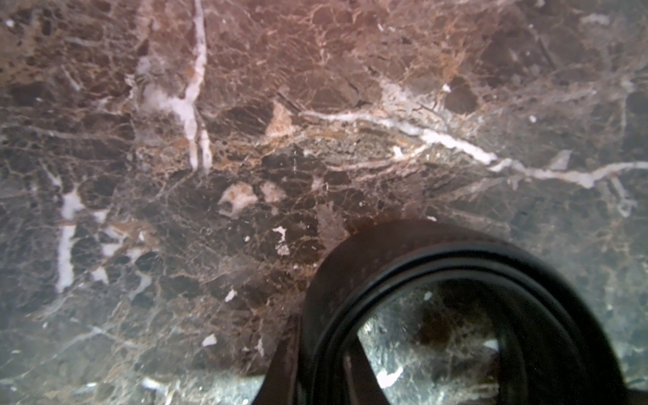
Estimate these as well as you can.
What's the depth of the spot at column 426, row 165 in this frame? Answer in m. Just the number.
0.101
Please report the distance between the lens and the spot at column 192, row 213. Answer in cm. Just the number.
9.3
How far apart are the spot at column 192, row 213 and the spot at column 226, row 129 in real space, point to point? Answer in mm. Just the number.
35
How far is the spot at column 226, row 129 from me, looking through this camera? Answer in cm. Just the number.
9.3
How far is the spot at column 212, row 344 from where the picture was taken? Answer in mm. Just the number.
95
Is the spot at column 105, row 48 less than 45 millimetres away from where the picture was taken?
Nope.
